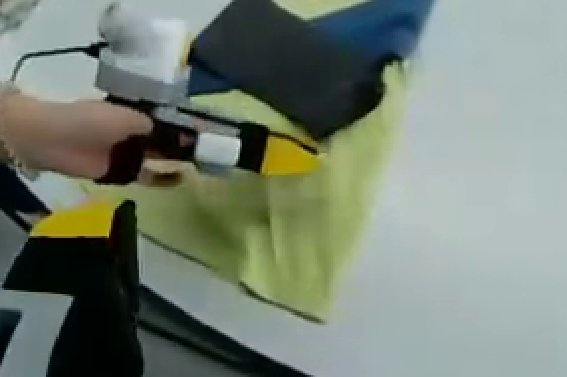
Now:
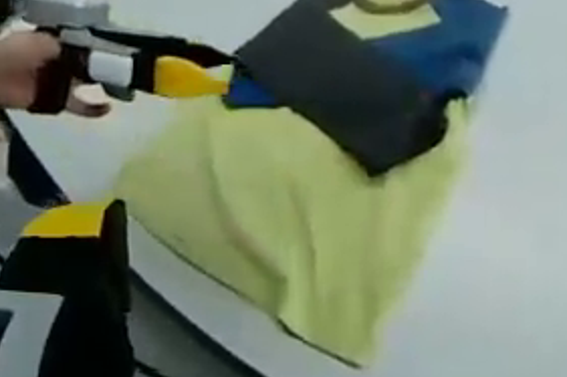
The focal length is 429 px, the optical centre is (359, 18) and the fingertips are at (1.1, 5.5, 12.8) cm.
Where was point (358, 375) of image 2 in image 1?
[320, 329]
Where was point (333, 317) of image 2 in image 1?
[293, 277]
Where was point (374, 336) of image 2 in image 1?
[330, 291]
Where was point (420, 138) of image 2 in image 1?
[360, 103]
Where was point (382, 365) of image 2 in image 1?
[341, 318]
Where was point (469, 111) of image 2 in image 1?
[405, 75]
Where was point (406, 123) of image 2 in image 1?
[346, 91]
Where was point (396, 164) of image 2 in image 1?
[339, 128]
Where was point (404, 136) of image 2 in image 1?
[345, 102]
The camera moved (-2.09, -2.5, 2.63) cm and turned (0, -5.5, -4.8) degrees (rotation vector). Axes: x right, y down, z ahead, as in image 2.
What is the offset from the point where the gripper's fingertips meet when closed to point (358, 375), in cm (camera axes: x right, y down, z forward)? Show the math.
Same point in image 1: (320, 329)
Lens distortion: too large to triangulate
Depth ≈ 21.1 cm
Right of the camera ≈ -0.1 cm
Down from the camera ≈ 23.8 cm
Offset = (right, down, depth) − fingertips = (-0.1, 23.8, 21.1) − (1.1, 5.5, 12.8) = (-1.2, 18.3, 8.3) cm
Between the fingers? no
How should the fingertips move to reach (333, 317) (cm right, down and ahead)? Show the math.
Same point in image 1: (293, 277)
Lens distortion: too large to triangulate
Depth ≈ 25.2 cm
Right of the camera ≈ -1.8 cm
Down from the camera ≈ 21.4 cm
Offset = (right, down, depth) − fingertips = (-1.8, 21.4, 25.2) − (1.1, 5.5, 12.8) = (-2.9, 15.9, 12.4) cm
Between the fingers? no
